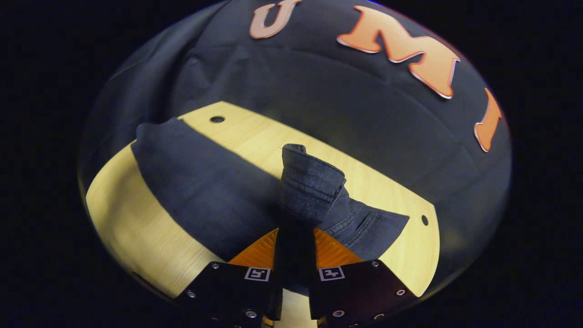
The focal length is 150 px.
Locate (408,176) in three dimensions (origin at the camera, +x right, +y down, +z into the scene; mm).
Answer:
(432, 40, 419)

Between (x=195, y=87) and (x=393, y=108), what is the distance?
82.8cm

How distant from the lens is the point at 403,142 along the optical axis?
353mm

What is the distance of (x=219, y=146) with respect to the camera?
0.969ft

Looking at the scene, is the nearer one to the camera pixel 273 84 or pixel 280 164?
pixel 280 164

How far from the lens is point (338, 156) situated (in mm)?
411

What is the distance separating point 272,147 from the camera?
355 millimetres

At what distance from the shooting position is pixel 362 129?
0.393m

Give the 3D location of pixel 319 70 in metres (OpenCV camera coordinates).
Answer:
(0.075, -0.308, 0.321)

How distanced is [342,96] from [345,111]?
0.052 metres

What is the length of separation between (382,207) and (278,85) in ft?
1.646

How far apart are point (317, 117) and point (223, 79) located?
1.421ft

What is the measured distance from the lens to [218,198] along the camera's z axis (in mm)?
204

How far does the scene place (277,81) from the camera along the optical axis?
1.281ft

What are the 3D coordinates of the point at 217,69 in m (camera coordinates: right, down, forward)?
(-0.316, -0.471, 0.418)

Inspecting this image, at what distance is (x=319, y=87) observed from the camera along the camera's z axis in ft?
1.174

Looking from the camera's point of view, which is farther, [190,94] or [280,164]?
[190,94]

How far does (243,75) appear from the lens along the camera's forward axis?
0.413m

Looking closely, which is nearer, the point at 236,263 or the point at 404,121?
the point at 236,263

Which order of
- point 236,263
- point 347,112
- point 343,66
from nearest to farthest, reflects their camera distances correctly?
point 236,263, point 343,66, point 347,112

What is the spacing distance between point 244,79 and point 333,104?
33.6 cm

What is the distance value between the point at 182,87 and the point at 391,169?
1045 millimetres

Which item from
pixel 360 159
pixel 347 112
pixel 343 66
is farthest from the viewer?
pixel 360 159
